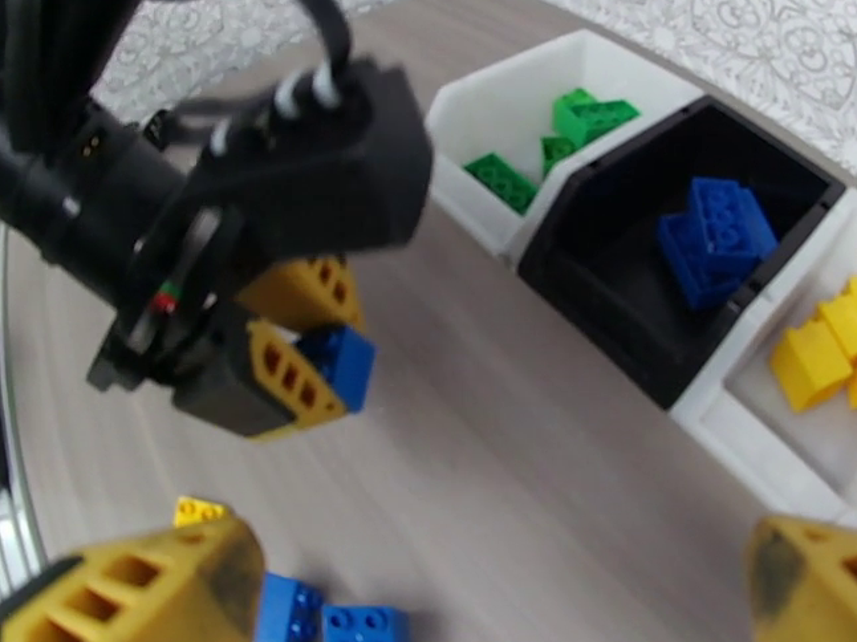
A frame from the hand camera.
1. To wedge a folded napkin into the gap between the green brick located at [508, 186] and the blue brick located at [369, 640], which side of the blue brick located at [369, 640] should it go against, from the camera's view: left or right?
right
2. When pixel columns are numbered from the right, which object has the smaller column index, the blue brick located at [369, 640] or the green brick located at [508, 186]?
the green brick
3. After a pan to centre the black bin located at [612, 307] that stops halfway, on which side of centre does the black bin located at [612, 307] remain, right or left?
right
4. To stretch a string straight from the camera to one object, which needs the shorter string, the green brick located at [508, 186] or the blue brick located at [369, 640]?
the blue brick
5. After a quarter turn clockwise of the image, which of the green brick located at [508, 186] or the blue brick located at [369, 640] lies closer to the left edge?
the blue brick
